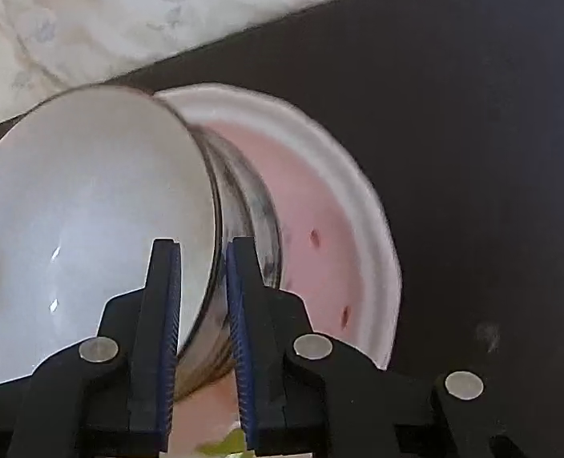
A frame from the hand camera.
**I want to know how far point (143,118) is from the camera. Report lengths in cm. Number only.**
15.2

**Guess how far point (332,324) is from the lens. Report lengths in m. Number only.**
0.221

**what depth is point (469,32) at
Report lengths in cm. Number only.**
22.9

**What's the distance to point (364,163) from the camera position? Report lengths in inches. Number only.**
9.7

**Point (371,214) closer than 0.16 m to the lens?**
No.

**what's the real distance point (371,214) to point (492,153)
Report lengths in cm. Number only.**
7.6

